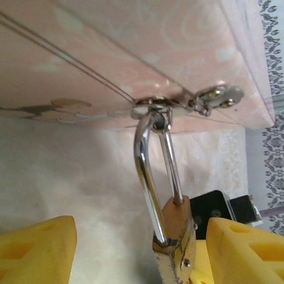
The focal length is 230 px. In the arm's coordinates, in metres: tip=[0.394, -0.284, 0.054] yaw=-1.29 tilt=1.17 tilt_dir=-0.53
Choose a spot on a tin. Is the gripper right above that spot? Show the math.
Tin: at (73, 53)
Where the gripper would land: (141, 228)
Error right in the image ≈ -0.058 m
Error up in the image ≈ 0.040 m
Image right, in the arm's axes = (cos(yaw), sin(yaw)) = (cos(-1.29), sin(-1.29)) = (0.277, -0.961)
Image up, in the arm's axes = (-sin(yaw), cos(yaw)) = (0.961, 0.277)
Move = error right * image right + error up * image up = -0.058 * (0.277, -0.961) + 0.040 * (0.961, 0.277) = (0.022, 0.067) m
Goal = tip + move = (0.394, -0.284) + (0.022, 0.067) = (0.416, -0.217) m
Length of the move = sqrt(0.022^2 + 0.067^2) = 0.071 m
Lined up (within 0.02 m)? 0.071 >= 0.02, so no
